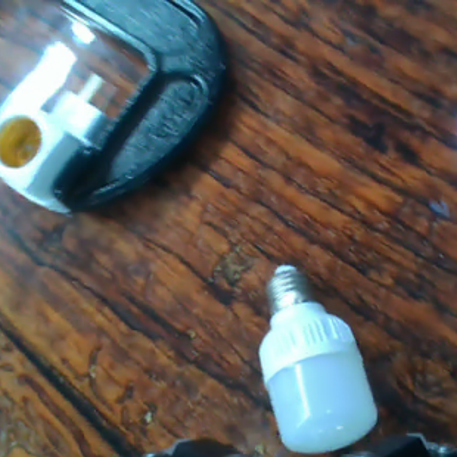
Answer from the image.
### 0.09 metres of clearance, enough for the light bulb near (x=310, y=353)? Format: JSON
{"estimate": true}

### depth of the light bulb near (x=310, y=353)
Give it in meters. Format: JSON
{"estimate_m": 0.308}

